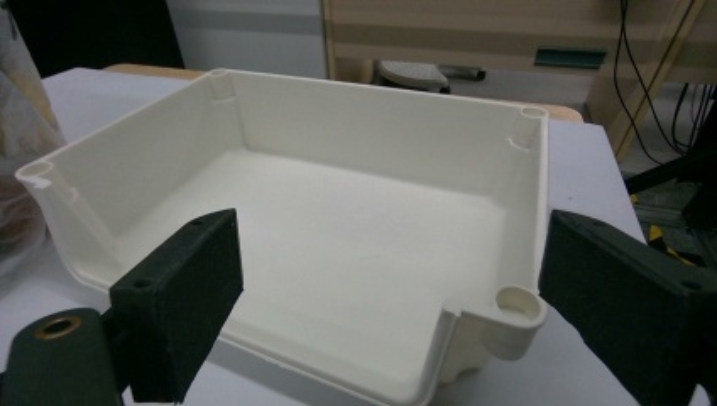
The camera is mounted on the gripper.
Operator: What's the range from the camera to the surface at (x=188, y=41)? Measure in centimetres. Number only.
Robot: 159.0
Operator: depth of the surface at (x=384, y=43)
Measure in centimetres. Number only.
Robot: 144.7
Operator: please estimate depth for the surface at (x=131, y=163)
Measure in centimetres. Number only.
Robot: 28.2
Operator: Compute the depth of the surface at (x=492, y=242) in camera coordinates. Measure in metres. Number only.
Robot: 0.263
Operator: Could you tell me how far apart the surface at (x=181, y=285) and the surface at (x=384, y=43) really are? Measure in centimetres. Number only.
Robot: 152.8
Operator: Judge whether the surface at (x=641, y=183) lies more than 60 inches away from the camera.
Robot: Nope
